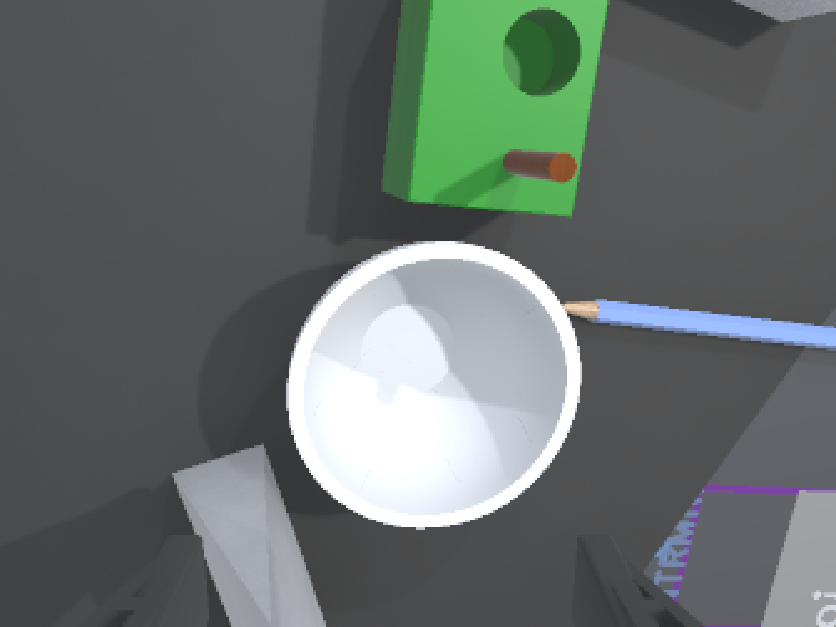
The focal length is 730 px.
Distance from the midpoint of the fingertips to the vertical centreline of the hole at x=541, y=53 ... 4.3 inches
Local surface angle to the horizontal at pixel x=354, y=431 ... 56°
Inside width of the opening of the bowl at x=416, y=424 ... 3.1 inches
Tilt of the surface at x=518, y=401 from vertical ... 26°
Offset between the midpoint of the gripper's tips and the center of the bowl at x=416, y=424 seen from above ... 1.3 inches
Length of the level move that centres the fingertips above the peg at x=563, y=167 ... 3.2 inches
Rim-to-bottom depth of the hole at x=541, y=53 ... 0.7 inches
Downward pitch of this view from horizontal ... 71°
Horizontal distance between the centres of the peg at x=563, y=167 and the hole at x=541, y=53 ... 1.2 inches
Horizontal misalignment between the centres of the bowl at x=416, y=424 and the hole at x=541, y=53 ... 3.9 inches
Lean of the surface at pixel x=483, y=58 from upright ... 90°
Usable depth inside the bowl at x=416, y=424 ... 1.7 inches
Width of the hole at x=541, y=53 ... 0.9 inches
